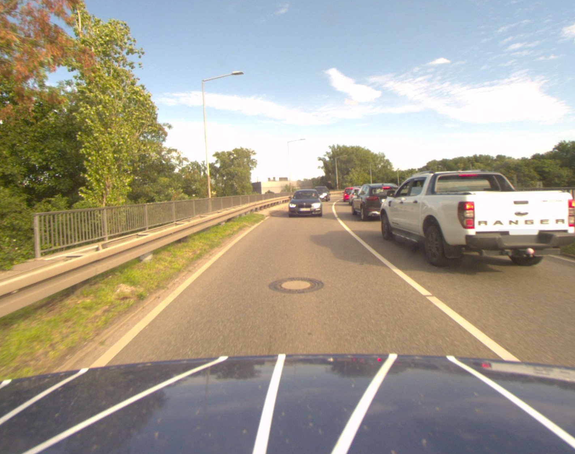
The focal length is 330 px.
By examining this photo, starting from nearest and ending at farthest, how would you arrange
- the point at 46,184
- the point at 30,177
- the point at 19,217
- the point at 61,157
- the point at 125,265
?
the point at 125,265 < the point at 19,217 < the point at 46,184 < the point at 30,177 < the point at 61,157

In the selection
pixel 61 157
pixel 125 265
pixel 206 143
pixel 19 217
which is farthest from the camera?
pixel 206 143

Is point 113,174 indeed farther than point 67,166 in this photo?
No

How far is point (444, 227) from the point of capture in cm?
569

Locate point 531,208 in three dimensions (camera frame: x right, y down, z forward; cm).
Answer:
(366, -30, 499)

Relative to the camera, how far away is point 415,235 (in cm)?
711

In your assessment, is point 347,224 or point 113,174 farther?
point 347,224

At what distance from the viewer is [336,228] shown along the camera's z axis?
12879 millimetres

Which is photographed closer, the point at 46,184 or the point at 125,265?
the point at 125,265

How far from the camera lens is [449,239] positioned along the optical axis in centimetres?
555

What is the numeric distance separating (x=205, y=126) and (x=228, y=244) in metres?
12.6

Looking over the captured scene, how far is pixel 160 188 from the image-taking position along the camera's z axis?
67.7 ft

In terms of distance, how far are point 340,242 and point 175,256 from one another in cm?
460

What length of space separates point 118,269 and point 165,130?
55.4 ft

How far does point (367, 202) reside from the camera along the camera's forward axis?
14.0 meters

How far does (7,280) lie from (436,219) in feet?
26.0

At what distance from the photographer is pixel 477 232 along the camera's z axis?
16.6 feet

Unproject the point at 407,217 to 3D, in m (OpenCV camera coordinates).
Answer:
(2.71, -0.23, 7.47)

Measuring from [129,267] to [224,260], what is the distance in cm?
277

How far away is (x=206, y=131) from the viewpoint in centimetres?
1996

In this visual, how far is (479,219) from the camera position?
503 cm

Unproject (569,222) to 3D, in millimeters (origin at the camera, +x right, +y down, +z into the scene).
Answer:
(4206, -81, 5003)

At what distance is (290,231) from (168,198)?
30.1 feet
